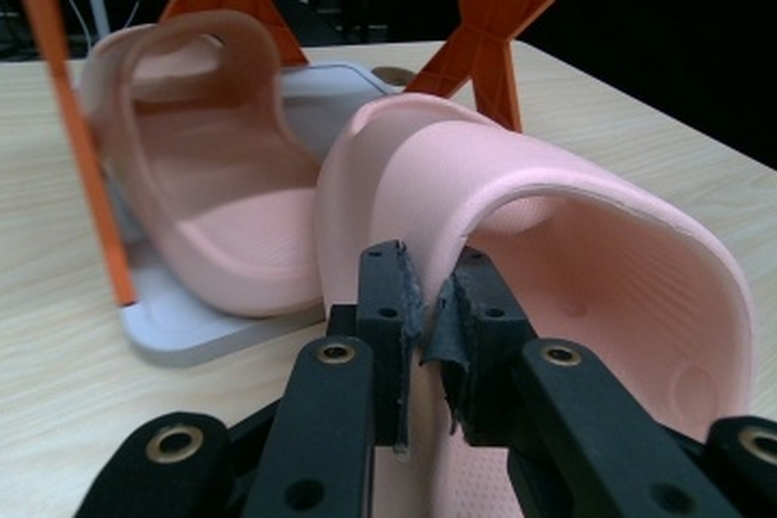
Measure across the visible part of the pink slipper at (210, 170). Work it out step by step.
True span ≈ 8.9 cm
Edge pixels: (126, 202), (294, 139)
Span in the image = √((294 − 126)² + (202 − 139)²) = 179 px
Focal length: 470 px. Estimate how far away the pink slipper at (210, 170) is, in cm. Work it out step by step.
Distance = focal length × true span ÷ span in the image = 470 × 8.9 ÷ 179 = 23.4 cm
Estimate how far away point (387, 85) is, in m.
0.435
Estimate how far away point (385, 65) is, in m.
0.471
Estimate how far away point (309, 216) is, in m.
0.205
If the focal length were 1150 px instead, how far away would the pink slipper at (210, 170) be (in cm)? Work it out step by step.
Distance = focal length × true span ÷ span in the image = 1150 × 8.9 ÷ 179 = 57.2 cm
